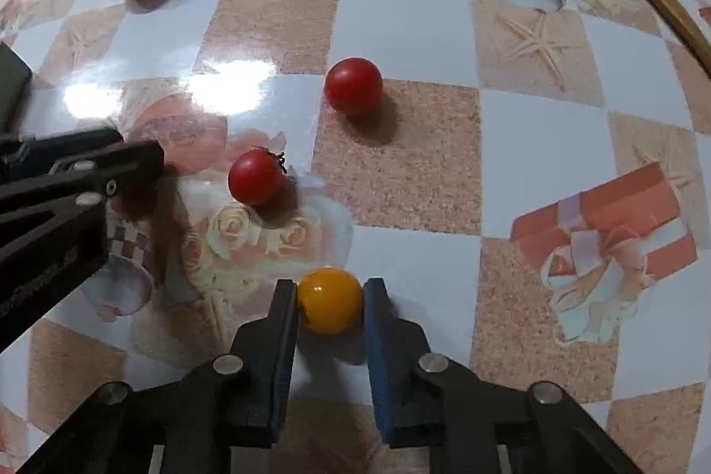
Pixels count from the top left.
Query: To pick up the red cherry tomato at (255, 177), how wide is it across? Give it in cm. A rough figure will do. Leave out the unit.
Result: 2
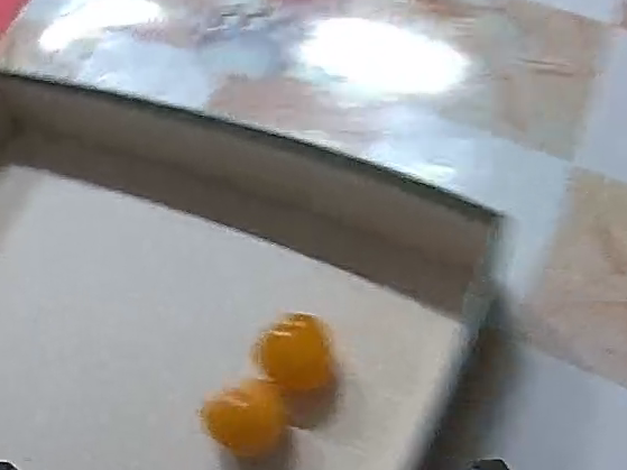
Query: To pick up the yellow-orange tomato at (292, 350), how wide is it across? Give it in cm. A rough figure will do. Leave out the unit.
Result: 2
